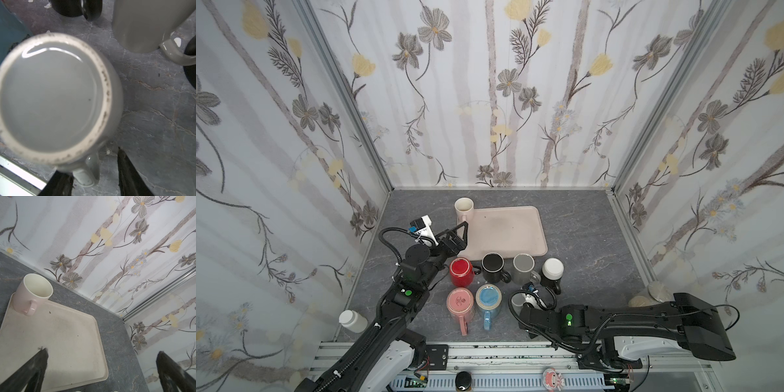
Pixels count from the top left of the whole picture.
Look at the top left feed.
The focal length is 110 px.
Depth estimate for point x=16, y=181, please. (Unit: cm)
Roughly 14.3 centimeters.

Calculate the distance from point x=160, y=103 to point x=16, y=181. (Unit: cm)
Roughly 21.0 centimeters.

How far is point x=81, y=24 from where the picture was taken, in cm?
Roughly 15.7 centimeters.

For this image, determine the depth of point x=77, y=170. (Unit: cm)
Roughly 6.9 centimeters.

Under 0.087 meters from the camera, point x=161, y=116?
No.

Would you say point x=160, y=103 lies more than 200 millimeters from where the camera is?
No.

